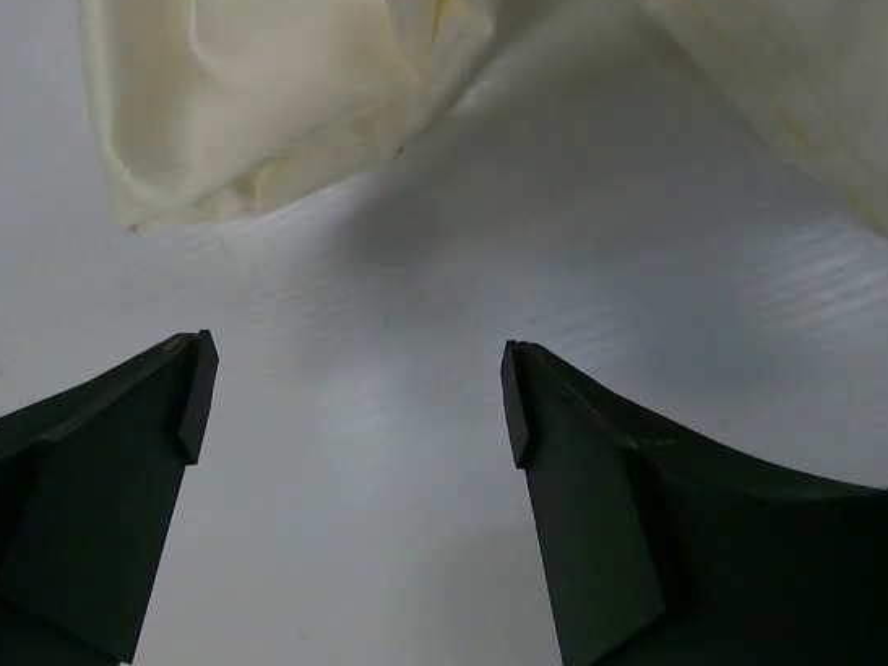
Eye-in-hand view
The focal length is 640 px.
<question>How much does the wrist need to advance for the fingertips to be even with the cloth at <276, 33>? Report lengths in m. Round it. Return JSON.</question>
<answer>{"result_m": 0.07}</answer>
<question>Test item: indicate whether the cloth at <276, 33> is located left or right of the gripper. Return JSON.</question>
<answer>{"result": "left"}</answer>
